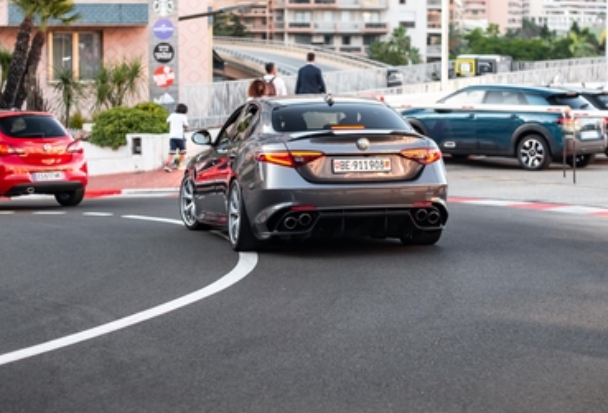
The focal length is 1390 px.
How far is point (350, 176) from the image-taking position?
1259 centimetres

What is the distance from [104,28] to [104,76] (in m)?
9.27

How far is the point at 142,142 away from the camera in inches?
1207

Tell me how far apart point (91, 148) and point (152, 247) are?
56.9ft

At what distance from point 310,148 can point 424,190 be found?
3.71 ft

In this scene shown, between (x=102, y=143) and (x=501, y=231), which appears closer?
(x=501, y=231)

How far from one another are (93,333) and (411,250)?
16.7 ft

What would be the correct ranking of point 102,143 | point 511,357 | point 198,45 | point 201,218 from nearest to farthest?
point 511,357
point 201,218
point 102,143
point 198,45

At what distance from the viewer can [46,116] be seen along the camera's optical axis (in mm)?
21186

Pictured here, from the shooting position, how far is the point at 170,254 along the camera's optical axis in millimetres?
13325

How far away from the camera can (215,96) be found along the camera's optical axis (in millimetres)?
38981

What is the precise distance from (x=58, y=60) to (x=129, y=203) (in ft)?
73.5

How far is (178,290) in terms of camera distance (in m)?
10.7

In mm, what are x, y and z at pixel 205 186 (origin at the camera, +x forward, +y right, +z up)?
(14780, -1053, 211)

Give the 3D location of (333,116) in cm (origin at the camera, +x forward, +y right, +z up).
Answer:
(1340, 29, 88)

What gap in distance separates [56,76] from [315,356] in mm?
34858

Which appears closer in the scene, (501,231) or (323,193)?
(323,193)

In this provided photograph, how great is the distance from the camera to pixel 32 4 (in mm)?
31159

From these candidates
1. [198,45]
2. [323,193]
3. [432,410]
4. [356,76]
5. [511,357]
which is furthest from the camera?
[356,76]

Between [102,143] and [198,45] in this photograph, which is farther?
[198,45]

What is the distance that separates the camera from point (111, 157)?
30.9 m

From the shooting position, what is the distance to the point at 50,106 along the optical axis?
4008 centimetres

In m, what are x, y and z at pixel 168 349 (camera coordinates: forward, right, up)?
(8.21, -0.80, -0.84)
